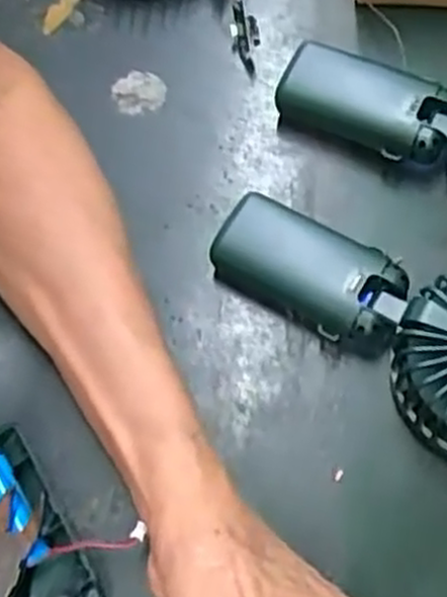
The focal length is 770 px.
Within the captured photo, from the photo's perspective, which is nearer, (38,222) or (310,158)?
(38,222)

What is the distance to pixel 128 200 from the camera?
0.421m

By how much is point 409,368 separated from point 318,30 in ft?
0.725

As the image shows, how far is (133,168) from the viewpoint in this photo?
0.425 meters

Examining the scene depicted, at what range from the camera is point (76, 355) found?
13.82 inches

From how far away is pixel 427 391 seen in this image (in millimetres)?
337

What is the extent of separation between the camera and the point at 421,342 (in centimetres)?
34.1

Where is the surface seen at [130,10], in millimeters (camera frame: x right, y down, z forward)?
(-57, -176, 463)

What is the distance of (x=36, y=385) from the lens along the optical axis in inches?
15.67

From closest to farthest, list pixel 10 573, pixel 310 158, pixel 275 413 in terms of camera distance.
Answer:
pixel 10 573 < pixel 275 413 < pixel 310 158

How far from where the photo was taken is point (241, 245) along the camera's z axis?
0.382m

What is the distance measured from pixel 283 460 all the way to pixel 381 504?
0.049m

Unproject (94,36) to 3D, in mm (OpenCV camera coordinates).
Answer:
(-78, -159, 461)

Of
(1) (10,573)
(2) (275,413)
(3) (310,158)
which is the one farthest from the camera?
(3) (310,158)

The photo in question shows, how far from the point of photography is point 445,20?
43.9 centimetres

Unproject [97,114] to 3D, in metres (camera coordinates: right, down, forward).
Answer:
(-0.072, -0.106, 0.441)

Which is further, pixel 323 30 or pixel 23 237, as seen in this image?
pixel 323 30

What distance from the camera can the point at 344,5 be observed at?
0.451 meters

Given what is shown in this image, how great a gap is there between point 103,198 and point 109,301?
5.4cm

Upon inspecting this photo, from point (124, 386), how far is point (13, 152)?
123 mm

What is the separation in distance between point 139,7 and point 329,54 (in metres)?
0.130

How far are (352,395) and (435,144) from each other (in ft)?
0.441
